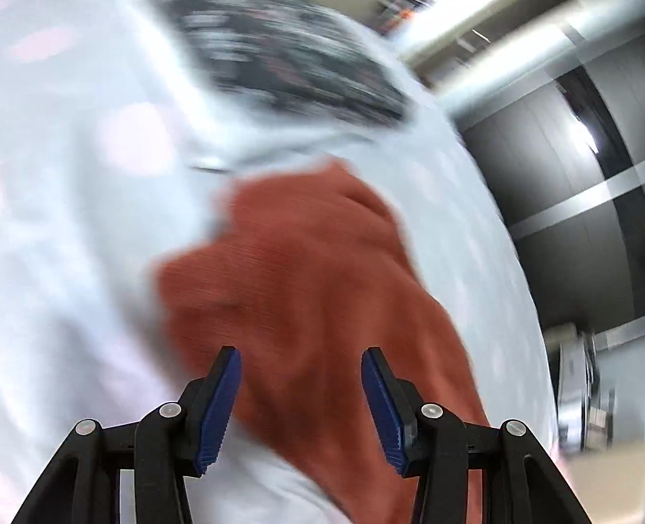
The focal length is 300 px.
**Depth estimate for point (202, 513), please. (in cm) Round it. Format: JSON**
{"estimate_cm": 13}

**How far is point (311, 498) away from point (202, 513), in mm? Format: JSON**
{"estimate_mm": 88}

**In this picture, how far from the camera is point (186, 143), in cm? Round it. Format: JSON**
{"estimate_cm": 22}

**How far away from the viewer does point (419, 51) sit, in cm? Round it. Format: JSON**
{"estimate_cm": 226}

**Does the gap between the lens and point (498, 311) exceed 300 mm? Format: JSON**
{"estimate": true}

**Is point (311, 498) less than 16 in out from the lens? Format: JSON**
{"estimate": true}

